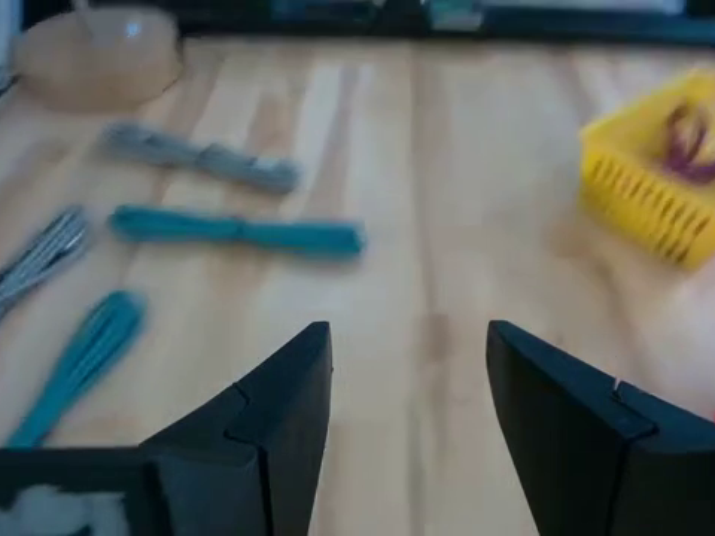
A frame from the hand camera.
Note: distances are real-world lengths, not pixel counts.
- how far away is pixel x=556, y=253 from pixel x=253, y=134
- 0.251 m.
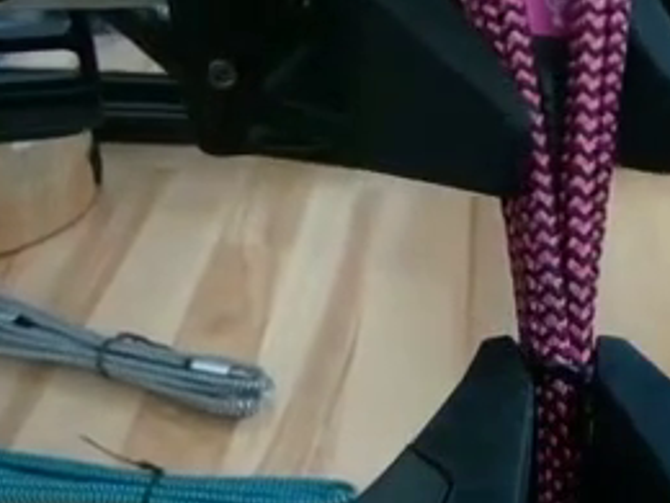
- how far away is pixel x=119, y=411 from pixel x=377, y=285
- 0.138 m.
